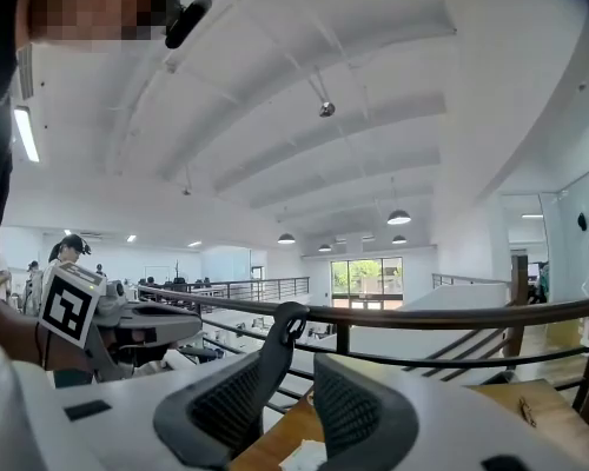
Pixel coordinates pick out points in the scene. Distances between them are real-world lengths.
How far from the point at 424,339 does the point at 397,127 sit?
3.371 meters

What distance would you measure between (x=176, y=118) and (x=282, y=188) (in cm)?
327.3

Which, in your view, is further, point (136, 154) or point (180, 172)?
point (180, 172)

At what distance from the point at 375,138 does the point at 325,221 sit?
3.319 meters

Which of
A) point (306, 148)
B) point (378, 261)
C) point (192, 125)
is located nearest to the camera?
point (192, 125)

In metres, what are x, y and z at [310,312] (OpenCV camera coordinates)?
(0.083, 0.385, 0.835)

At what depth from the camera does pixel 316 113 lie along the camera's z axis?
2.697 m

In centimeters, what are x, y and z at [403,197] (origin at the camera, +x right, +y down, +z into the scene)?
(308.2, -115.9, 468.2)

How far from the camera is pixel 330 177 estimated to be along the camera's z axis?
4.558m

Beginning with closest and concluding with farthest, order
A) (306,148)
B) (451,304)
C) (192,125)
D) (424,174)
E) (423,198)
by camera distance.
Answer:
1. (451,304)
2. (192,125)
3. (306,148)
4. (424,174)
5. (423,198)

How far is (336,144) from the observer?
339.3 cm

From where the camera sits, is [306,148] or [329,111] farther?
[306,148]

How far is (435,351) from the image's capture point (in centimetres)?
139.2

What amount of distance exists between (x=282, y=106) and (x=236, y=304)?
2.853 m

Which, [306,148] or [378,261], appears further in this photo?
[378,261]

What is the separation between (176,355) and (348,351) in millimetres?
2233

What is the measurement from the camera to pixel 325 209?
5708 mm

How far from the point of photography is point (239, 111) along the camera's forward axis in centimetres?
233.9

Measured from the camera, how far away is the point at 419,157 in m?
3.538

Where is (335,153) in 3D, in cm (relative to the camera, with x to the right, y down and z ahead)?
(86.8, -176.9, 370.3)

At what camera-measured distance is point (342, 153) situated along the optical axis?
12.141ft

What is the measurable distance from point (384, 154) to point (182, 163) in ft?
13.951

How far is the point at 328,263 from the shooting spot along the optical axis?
243.19 inches
